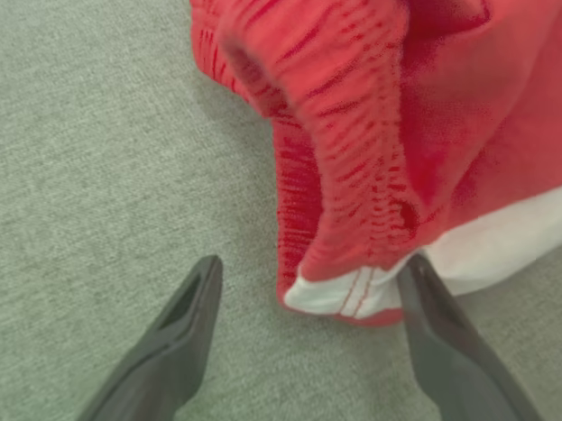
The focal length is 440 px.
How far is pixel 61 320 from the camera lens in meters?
0.116

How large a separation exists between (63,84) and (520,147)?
6.07 inches

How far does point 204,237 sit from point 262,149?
0.037 m

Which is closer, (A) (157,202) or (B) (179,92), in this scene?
(A) (157,202)

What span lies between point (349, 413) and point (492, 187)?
6.5cm

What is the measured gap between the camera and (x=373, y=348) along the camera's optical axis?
4.41 inches

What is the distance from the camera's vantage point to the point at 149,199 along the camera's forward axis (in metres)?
0.138

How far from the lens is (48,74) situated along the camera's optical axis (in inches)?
6.81

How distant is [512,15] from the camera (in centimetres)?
8.1

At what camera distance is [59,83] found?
0.556 ft

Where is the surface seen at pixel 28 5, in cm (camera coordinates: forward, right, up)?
(20.6, -11.1, 9.0)

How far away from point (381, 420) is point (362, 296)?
34 millimetres

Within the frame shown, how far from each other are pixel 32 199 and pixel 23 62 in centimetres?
7.0

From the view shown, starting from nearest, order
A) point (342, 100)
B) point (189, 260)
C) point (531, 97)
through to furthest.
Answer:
point (342, 100) → point (531, 97) → point (189, 260)

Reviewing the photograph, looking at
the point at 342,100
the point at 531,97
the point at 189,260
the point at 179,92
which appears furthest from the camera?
the point at 179,92

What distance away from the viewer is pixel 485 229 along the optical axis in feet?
0.338

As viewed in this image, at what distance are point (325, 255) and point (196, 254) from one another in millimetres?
51

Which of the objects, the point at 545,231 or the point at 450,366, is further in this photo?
the point at 545,231

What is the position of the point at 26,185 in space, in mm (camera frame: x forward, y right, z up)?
(142, -79, 8)

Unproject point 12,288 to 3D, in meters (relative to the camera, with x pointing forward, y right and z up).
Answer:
(0.122, -0.074, -0.022)

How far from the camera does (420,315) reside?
86 millimetres

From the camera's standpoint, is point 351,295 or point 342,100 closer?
point 342,100

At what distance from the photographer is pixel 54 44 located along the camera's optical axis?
184mm
